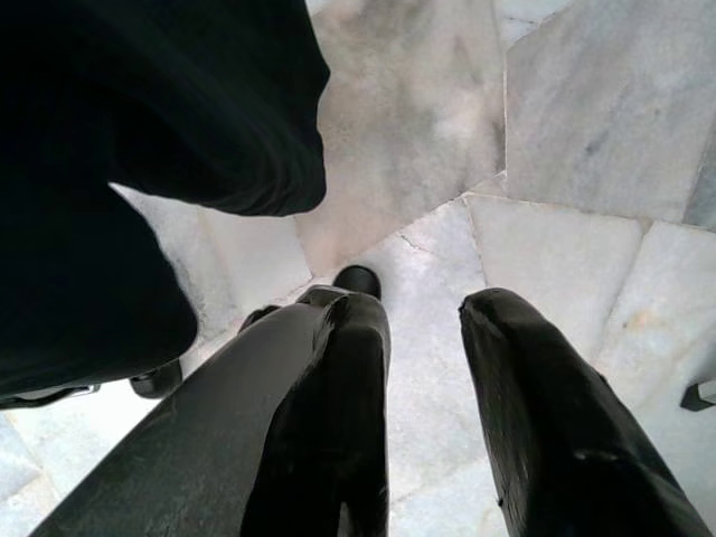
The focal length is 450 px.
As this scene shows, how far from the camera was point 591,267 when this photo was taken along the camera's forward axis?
0.621 meters

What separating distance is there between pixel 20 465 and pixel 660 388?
0.944 metres

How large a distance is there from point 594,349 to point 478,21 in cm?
47.8

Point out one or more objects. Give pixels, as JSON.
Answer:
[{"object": "dark cloth", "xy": [147, 134]}]

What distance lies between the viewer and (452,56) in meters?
0.609

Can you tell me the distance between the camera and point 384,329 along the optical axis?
9.0 cm

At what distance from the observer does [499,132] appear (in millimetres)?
612

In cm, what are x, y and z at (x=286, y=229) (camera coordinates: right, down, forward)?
(-9.7, -4.3, 63.0)

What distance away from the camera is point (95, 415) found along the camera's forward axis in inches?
26.10

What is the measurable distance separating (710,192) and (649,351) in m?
0.233

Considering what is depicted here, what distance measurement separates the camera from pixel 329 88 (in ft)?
2.020

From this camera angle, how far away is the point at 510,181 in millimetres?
616

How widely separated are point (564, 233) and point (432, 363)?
25.6 centimetres

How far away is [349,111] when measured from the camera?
0.615 metres

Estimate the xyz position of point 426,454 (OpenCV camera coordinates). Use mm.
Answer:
(101, 280, 648)
